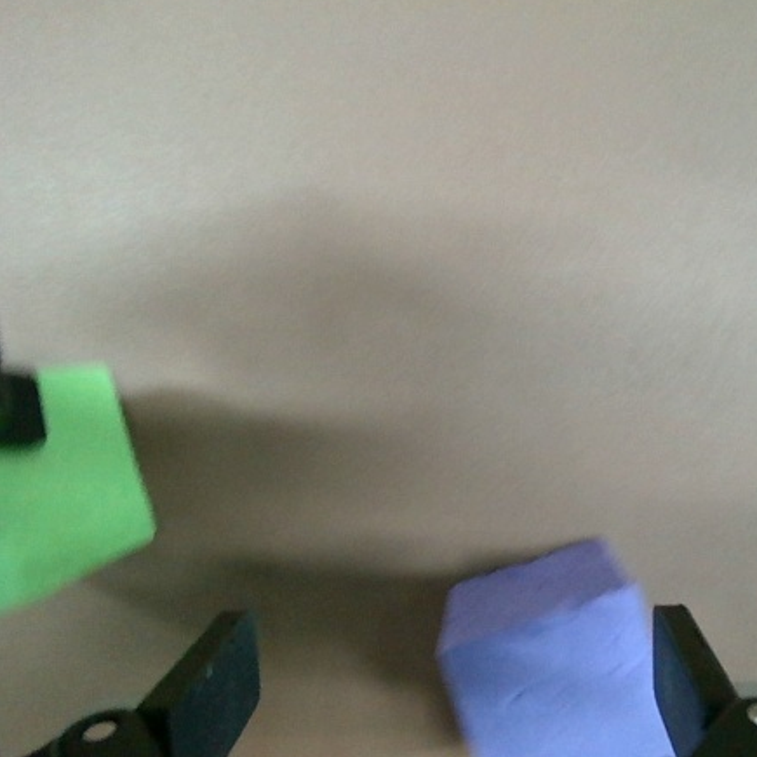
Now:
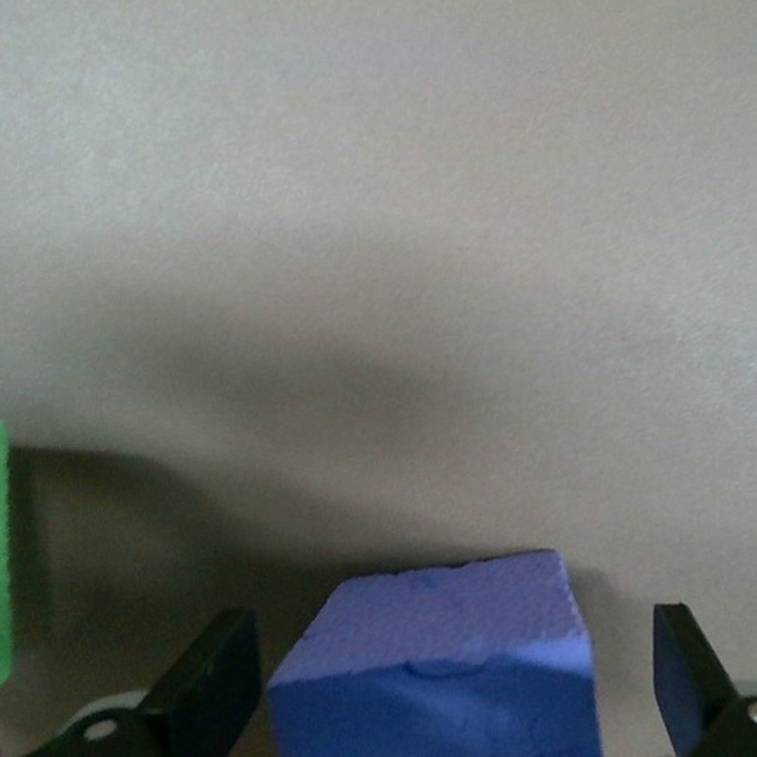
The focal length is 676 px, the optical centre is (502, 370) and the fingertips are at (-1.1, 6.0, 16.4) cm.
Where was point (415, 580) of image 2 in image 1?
[506, 577]
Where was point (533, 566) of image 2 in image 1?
[588, 549]
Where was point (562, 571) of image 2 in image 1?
[610, 549]
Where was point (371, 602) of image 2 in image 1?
[483, 593]
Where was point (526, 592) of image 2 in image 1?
[586, 569]
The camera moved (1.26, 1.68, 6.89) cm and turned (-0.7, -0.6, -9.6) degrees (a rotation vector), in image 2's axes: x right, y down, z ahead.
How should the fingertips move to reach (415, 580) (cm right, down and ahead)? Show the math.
Same point in image 1: (506, 577)
Lens distortion: small
Corrected for the turn = (506, 577) rotated by (0.7, 0.6, 9.6) degrees = (479, 566)
Parallax in x = 479 − 415 = 64 px
Pixels from centre = 479 − 502 = -23 px
Depth = (focal length × move right − pixels from centre × move ahead) ÷ parallax = (676 × 1.26 − (-23) × 6.89) ÷ 64 = (851.76 − (-158.47)) ÷ 64 = 1010.23 ÷ 64 = 15.8 cm
Right of the camera = (x − centre x) × depth ÷ focal length = (415 − 502) × 15.8 ÷ 676 = -2.0 cm
Down from the camera = (y − centre y) × depth ÷ focal length = (580 − 370) × 15.8 ÷ 676 = 4.9 cm
Offset = (right, down, depth) − fingertips = (-2.0, 4.9, 15.8) − (-1.1, 6.0, 16.4) = (-0.9, -1.1, -0.6) cm
Between the fingers? maybe
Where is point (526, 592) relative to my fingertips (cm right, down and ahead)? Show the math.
Same point in image 1: (586, 569)
Lens distortion: small
Corrected for the turn = (586, 569) rotated by (0.7, 0.6, 9.6) degrees = (559, 572)
Parallax in x = 559 − 526 = 33 px
Pixels from centre = 559 − 502 = 57 px
Depth = (focal length × move right − pixels from centre × move ahead) ÷ parallax = (676 × 1.26 − 57 × 6.89) ÷ 33 = (851.76 − 392.73) ÷ 33 = 459.03 ÷ 33 = 13.9 cm
Right of the camera = (x − centre x) × depth ÷ focal length = (526 − 502) × 13.9 ÷ 676 = 0.5 cm
Down from the camera = (y − centre y) × depth ÷ focal length = (592 − 370) × 13.9 ÷ 676 = 4.6 cm
Offset = (right, down, depth) − fingertips = (0.5, 4.6, 13.9) − (-1.1, 6.0, 16.4) = (1.6, -1.4, -2.5) cm
Between the fingers? maybe
